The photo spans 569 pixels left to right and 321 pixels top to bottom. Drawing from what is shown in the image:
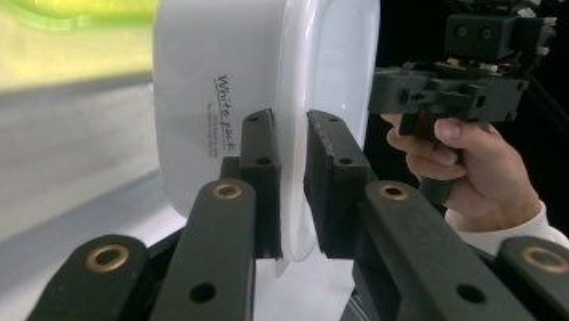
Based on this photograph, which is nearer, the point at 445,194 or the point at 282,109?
the point at 282,109

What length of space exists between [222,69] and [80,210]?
0.924 feet

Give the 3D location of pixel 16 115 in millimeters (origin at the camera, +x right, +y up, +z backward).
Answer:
(-272, 45, -335)

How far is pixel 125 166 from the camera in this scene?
1.277 ft

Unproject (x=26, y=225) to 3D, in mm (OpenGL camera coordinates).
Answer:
(-226, -57, -292)

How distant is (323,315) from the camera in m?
0.484

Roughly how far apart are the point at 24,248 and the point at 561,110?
1250mm

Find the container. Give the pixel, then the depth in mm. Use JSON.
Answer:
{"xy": [248, 59], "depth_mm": 135}

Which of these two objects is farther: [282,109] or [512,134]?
[512,134]

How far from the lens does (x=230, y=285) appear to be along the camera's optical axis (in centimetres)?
5.3

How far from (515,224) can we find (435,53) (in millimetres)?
893

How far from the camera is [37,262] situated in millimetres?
293

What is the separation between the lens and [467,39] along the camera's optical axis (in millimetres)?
256

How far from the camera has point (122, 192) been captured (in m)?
0.385

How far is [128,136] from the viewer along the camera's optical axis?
16.29 inches

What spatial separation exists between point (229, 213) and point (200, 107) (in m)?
0.096

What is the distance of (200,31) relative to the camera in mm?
144

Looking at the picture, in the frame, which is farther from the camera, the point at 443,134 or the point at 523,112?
the point at 523,112
